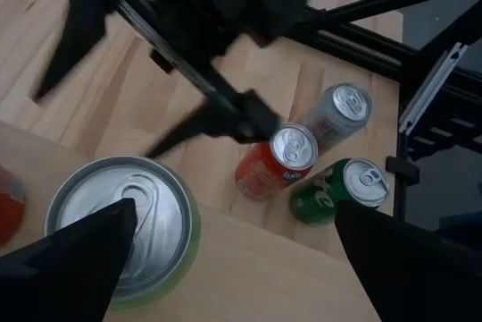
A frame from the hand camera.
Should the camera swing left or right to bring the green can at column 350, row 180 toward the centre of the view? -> right
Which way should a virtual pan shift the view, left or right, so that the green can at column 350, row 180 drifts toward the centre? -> right
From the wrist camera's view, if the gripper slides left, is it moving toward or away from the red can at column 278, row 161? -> away from
